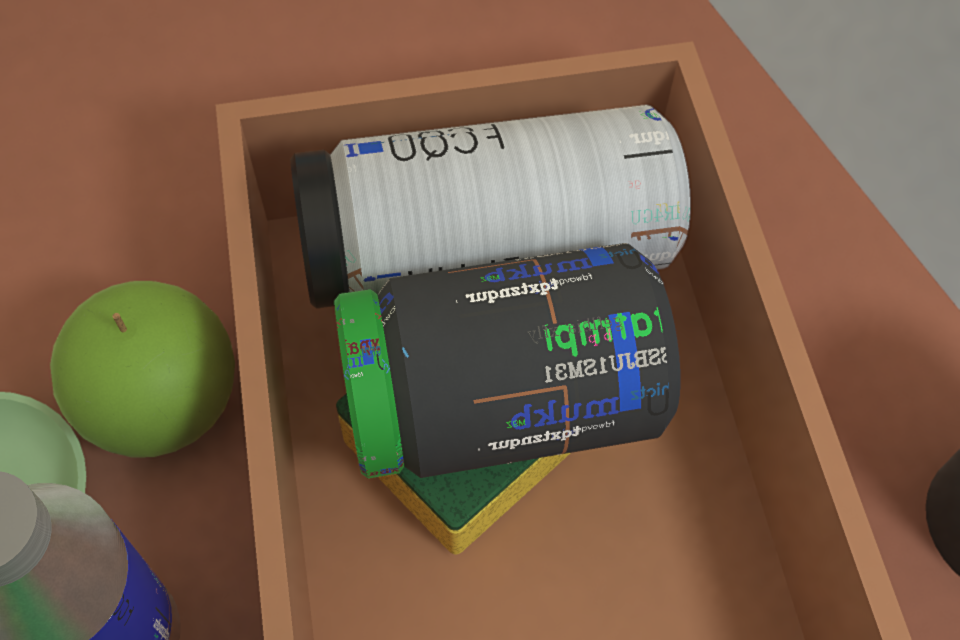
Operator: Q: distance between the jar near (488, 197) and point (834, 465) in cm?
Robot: About 15.2 centimeters.
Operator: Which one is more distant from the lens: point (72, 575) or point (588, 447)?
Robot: Point (588, 447).
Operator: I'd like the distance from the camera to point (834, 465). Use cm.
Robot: About 38.7 centimeters.
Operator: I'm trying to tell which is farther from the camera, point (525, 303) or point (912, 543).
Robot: Point (912, 543).
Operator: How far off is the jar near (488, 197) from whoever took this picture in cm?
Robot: About 41.0 centimeters.
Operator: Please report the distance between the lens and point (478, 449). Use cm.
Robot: About 38.1 centimeters.
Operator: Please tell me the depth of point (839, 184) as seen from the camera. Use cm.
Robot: About 53.7 centimeters.
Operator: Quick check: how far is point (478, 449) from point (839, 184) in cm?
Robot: About 25.4 centimeters.
